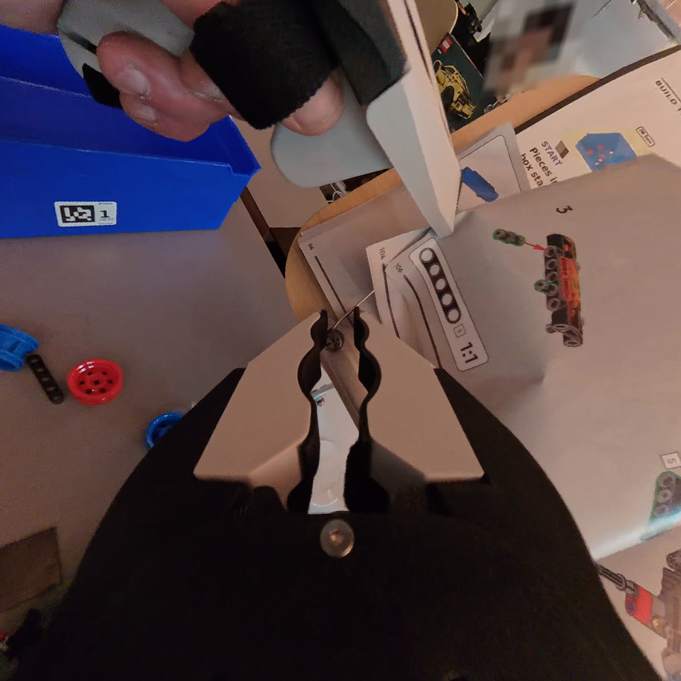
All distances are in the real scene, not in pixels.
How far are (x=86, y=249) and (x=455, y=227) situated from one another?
1.035ft

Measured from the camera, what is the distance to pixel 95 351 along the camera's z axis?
0.765 feet

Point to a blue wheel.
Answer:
[162,427]

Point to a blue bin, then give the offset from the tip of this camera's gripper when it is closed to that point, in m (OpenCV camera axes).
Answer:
[147, 188], offset (-0.166, -0.116, 0.093)

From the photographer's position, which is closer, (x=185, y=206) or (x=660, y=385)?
(x=660, y=385)

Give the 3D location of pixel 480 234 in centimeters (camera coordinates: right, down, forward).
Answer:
(5.7, -4.4, 11.8)

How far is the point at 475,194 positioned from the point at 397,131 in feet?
0.288

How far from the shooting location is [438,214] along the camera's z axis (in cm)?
11.2

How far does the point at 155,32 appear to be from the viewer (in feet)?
0.310

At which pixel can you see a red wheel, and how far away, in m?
(95, 381), 0.218 m

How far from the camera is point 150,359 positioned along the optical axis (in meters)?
0.255

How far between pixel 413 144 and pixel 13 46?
0.427 metres

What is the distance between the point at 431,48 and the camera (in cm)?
136.0

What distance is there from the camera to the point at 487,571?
0.150 ft

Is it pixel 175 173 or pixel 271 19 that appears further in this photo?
pixel 175 173

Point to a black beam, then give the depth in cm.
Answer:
(44, 379), 20.6 cm

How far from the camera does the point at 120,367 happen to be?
9.41 inches

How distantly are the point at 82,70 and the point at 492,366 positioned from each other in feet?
0.640

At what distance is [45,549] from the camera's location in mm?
177

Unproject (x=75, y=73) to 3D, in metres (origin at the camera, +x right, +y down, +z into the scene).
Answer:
(-0.280, -0.282, 0.301)

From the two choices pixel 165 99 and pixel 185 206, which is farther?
pixel 185 206
